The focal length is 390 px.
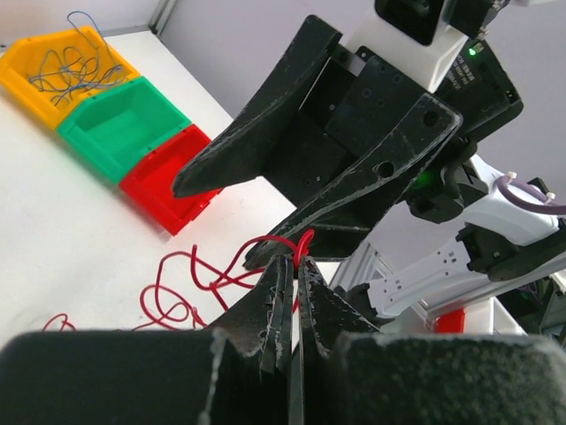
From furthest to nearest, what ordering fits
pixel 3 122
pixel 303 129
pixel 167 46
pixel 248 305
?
pixel 167 46, pixel 3 122, pixel 303 129, pixel 248 305

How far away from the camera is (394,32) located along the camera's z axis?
20.4 centimetres

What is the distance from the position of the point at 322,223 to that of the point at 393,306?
19.76 inches

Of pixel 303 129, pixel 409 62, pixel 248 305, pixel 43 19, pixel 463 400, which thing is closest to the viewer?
pixel 463 400

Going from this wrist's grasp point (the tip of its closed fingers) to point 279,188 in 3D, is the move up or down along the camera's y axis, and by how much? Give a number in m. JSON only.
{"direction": "up", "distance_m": 0.035}

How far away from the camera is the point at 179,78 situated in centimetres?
87.7

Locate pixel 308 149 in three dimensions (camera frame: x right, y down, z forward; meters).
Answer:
(0.015, -0.038, 0.232)

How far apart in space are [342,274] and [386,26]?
2.350 feet

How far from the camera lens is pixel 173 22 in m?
0.920

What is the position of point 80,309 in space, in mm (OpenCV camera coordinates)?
(-264, 127, 510)

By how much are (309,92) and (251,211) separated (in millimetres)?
581

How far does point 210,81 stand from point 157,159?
377 mm

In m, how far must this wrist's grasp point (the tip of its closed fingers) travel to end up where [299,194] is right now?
0.096

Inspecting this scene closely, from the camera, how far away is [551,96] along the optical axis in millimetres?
651

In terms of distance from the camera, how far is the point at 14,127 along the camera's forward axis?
22.98 inches

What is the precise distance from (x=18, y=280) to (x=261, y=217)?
0.434 metres

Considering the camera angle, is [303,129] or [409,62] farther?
[303,129]

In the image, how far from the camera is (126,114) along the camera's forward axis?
28.53 inches

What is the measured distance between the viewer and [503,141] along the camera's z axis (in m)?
0.716

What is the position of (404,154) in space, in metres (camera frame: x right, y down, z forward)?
(0.060, -0.028, 0.186)

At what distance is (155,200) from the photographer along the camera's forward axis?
61.5 cm

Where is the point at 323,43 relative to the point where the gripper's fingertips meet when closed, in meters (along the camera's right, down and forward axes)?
(0.016, -0.111, 0.058)

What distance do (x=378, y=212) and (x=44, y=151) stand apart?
0.570 metres

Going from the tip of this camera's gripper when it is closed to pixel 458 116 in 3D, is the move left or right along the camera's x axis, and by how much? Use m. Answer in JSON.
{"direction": "right", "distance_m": 0.080}

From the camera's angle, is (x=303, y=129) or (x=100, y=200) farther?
(x=100, y=200)

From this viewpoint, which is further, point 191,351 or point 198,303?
point 198,303

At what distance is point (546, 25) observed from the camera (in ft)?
2.000
